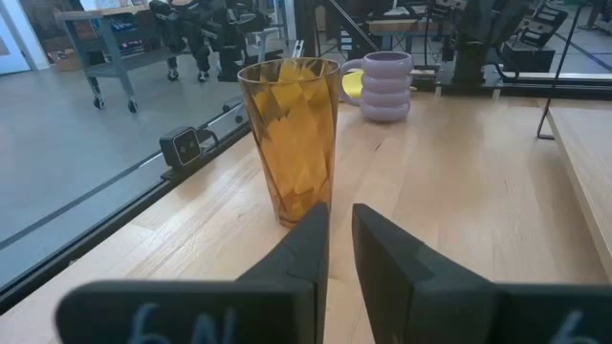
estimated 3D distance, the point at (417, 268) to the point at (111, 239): 36.9 centimeters
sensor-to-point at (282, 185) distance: 30.0 centimeters
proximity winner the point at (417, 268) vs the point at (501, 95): the point at (417, 268)
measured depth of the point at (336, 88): 26.6 centimeters
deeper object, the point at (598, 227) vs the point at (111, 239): the point at (111, 239)
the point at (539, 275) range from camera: 25.6 centimeters
